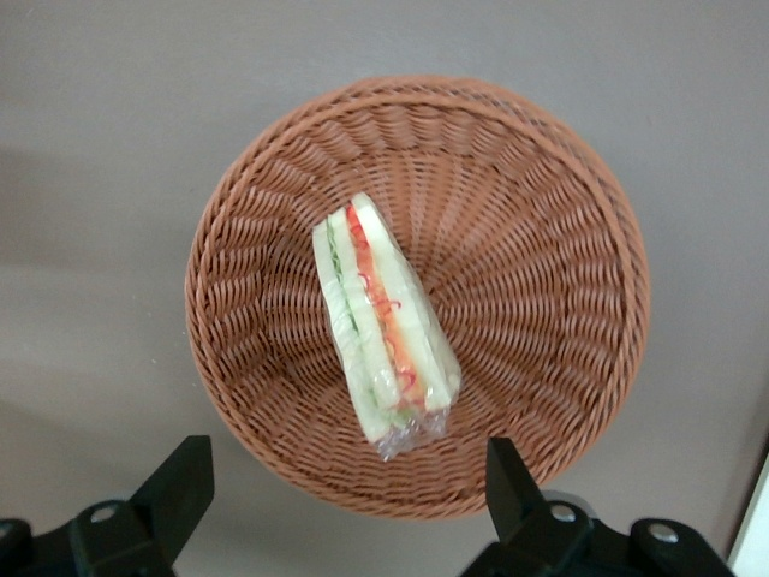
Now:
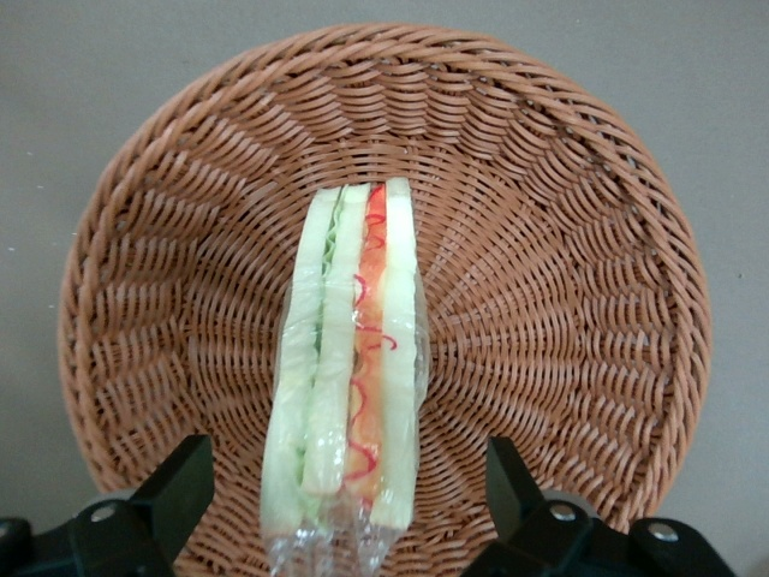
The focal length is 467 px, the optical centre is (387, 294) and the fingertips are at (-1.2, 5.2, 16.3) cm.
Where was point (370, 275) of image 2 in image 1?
[367, 269]
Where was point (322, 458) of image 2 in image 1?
[380, 386]
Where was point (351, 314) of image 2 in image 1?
[366, 299]
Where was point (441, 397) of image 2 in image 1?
[460, 336]
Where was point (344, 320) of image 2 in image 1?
[363, 304]
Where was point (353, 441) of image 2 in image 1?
[398, 371]
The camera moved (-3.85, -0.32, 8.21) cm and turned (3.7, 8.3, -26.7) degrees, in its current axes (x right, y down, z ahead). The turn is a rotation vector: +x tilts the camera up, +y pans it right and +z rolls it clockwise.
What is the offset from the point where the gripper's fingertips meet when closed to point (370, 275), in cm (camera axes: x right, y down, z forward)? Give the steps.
Match in image 1: (367, 269)
Lens distortion: small
Corrected for the turn = (367, 269) rotated by (-3.7, -8.3, 26.7) degrees = (308, 276)
Disparity in x = 308 − 370 = -62 px
Pixels from centre = 308 − 387 = -79 px
Depth = (focal length × move right − pixels from centre × move ahead) ÷ disparity = (467 × (-3.85) − (-79) × 8.21) ÷ (-62) = (-1797.95 − (-648.59)) ÷ (-62) = -1149.36 ÷ (-62) = 18.5 cm
Right of the camera = (x − centre x) × depth ÷ focal length = (370 − 387) × 18.5 ÷ 467 = -0.7 cm
Down from the camera = (y − centre y) × depth ÷ focal length = (275 − 294) × 18.5 ÷ 467 = -0.8 cm
From the fingertips = (right, down, depth) − fingertips = (-0.7, -0.8, 18.5) − (-1.2, 5.2, 16.3) = (0.5, -6.0, 2.2) cm
Between the fingers? no
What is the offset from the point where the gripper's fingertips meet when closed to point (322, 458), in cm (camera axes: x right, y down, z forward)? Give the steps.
Match in image 1: (380, 386)
Lens distortion: small
Corrected for the turn = (380, 386) rotated by (-3.7, -8.3, 26.7) degrees = (264, 390)
Disparity in y = 390 − 458 = -68 px
Pixels from centre = 390 − 294 = 96 px
Depth = (focal length × move down − pixels from centre × move ahead) ÷ disparity = (467 × (-0.32) − 96 × 8.21) ÷ (-68) = (-149.44 − 788.16) ÷ (-68) = -937.6 ÷ (-68) = 13.8 cm
Right of the camera = (x − centre x) × depth ÷ focal length = (322 − 387) × 13.8 ÷ 467 = -1.9 cm
Down from the camera = (y − centre y) × depth ÷ focal length = (458 − 294) × 13.8 ÷ 467 = 4.8 cm
From the fingertips = (right, down, depth) − fingertips = (-1.9, 4.8, 13.8) − (-1.2, 5.2, 16.3) = (-0.7, -0.4, -2.5) cm
Between the fingers? yes
